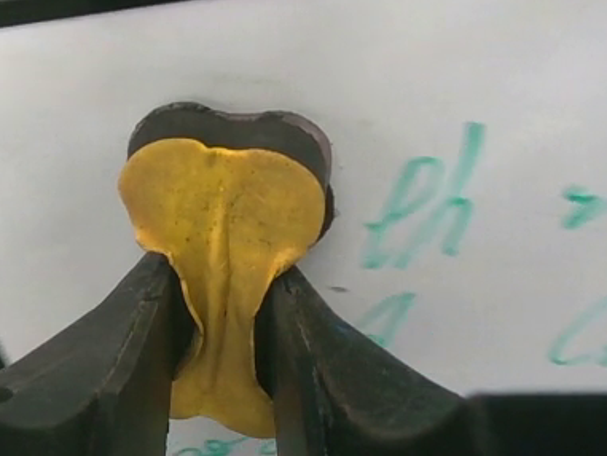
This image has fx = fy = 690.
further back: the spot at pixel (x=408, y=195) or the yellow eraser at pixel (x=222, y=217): The spot at pixel (x=408, y=195).
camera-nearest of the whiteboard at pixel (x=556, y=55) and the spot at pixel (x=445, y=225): The whiteboard at pixel (x=556, y=55).
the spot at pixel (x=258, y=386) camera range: 13.6 centimetres.
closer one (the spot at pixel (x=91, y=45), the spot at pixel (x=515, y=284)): The spot at pixel (x=91, y=45).
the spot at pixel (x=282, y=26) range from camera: 11.8 centimetres.
